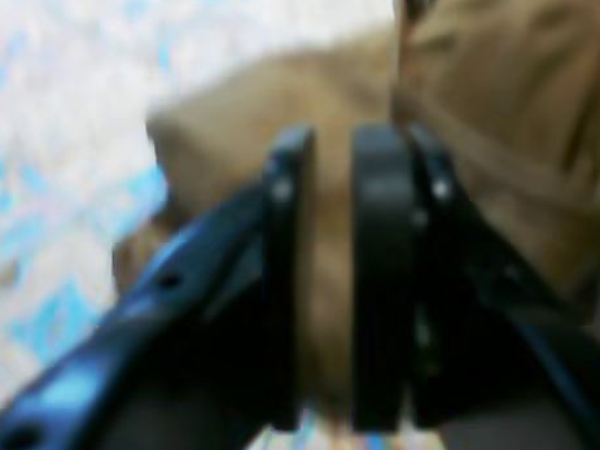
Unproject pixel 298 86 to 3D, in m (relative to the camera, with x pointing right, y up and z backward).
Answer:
(0.000, 0.057, -0.292)

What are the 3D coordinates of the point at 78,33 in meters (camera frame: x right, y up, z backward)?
(-0.122, 0.107, -0.404)

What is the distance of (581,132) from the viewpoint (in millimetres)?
240

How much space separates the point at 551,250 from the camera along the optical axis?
0.214 metres

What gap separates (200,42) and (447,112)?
0.190 m

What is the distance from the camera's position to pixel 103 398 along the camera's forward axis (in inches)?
2.63

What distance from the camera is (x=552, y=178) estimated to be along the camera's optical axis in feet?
0.716

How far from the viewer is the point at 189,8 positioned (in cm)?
43.1

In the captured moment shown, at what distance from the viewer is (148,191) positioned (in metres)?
0.295

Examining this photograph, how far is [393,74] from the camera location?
0.939ft

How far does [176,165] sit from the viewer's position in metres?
0.252

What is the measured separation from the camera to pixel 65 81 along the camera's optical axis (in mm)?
363

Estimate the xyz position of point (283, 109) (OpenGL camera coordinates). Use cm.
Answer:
(-0.6, 4.5, -27.7)
